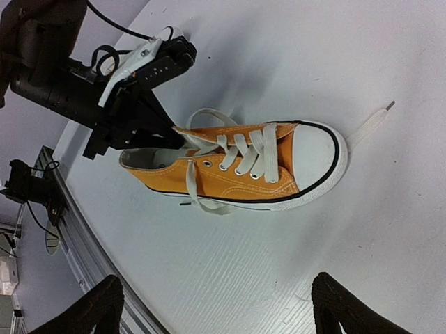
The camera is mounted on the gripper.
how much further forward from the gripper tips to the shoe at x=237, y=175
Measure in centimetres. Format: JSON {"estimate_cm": 13.8}
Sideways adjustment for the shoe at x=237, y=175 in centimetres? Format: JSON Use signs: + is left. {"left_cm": -1.6}
